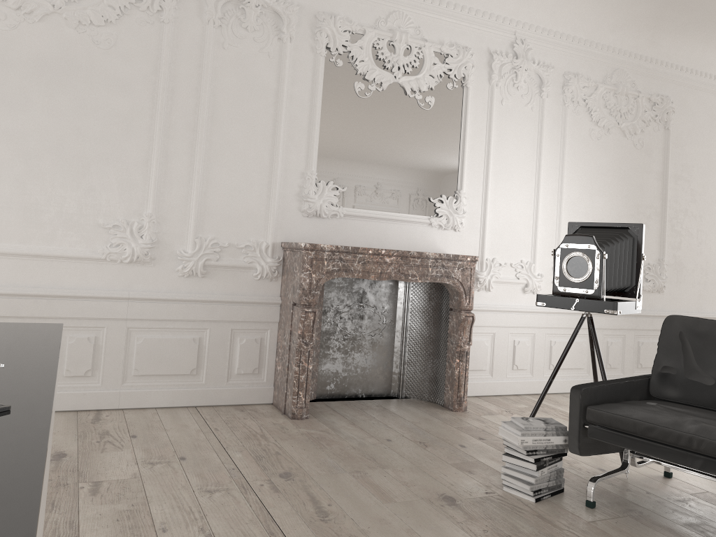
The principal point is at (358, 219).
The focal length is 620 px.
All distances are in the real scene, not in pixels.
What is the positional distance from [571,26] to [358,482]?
4.76m

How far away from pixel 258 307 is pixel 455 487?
2050mm

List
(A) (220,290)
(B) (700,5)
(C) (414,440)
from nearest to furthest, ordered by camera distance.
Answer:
(C) (414,440) → (A) (220,290) → (B) (700,5)

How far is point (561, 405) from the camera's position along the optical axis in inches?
213

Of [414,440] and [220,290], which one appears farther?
[220,290]

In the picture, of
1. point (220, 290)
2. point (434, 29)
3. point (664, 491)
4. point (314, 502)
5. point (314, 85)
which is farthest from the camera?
point (434, 29)

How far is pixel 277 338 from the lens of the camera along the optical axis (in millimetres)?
4736

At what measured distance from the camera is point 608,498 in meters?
3.26

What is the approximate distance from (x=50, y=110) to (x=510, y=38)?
3949 millimetres

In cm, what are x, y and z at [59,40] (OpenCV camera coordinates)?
(-202, -121, 418)

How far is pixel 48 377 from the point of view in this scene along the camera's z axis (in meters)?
1.29

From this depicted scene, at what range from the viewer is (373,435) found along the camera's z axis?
4.10 m

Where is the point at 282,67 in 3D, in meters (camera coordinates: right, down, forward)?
(-0.59, -1.18, 4.81)

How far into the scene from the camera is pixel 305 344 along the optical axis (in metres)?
4.37

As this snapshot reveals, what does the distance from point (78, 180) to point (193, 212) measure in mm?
792

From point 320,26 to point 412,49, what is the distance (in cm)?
87

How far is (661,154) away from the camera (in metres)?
6.56

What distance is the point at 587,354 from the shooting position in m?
6.07

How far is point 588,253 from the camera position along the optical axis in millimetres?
3823

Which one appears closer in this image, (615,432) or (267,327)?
(615,432)

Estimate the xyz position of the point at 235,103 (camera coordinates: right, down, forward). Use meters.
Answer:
(-0.92, -0.87, 4.67)

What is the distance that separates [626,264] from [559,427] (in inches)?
51.0

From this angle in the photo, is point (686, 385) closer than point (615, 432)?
No
